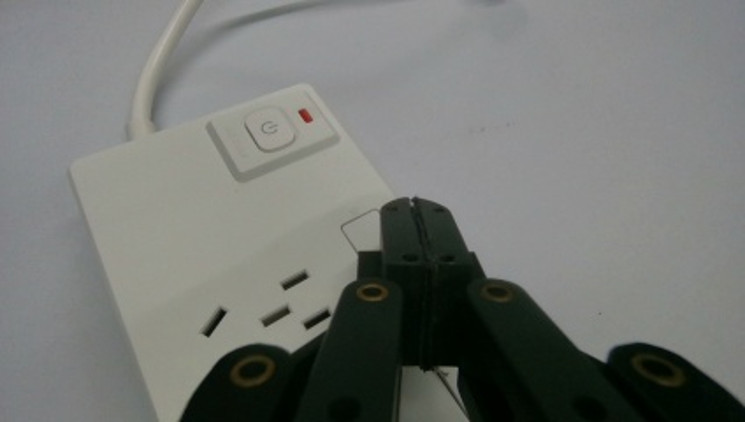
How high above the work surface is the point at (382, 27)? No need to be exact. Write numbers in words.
zero centimetres
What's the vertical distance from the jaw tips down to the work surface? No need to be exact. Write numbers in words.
three centimetres
